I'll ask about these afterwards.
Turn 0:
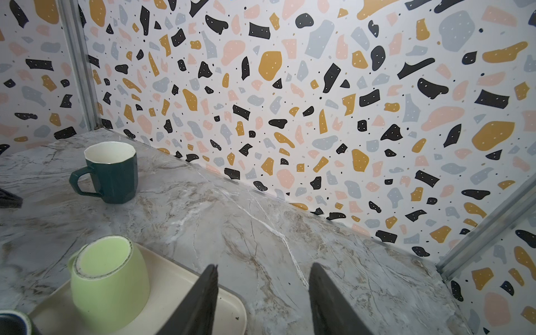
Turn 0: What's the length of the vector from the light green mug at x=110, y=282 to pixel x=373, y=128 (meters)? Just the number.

0.548

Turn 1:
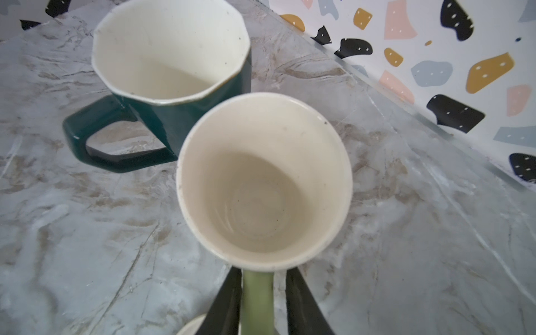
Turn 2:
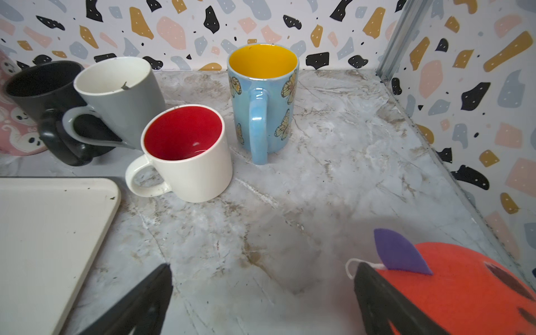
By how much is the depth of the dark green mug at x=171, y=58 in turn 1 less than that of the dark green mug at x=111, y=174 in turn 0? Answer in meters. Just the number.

0.231

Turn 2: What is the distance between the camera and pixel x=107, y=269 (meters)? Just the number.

0.195

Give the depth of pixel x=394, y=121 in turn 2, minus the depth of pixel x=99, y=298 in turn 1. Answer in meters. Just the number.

0.180

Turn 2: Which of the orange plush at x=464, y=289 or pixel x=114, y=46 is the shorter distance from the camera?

orange plush at x=464, y=289

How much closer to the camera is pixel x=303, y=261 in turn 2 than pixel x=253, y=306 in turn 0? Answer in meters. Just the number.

0.124

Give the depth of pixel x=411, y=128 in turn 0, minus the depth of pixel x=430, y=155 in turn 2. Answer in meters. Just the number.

0.148

